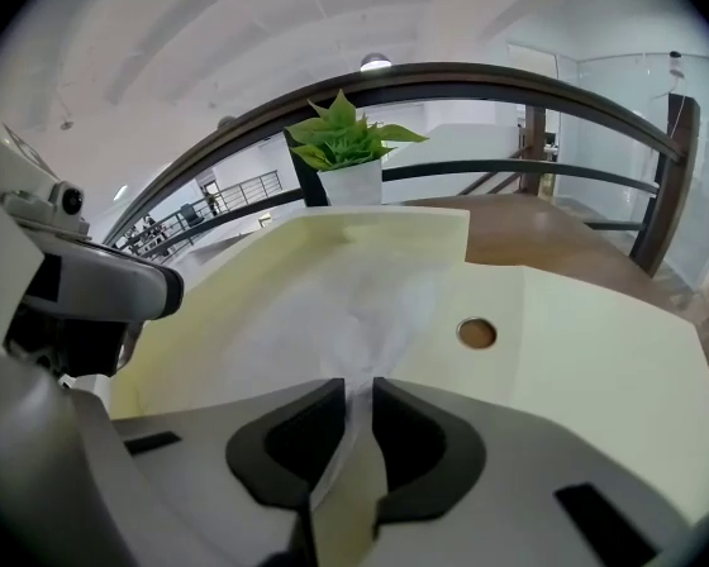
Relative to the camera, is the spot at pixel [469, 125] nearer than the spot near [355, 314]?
No
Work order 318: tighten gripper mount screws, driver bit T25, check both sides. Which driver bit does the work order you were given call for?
T25
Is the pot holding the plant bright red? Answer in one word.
No
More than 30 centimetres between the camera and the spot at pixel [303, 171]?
Yes
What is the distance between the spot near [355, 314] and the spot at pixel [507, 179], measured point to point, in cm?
230.9 centimetres
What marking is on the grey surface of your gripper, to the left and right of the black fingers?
A dark rectangular patch
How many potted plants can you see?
There is one potted plant.
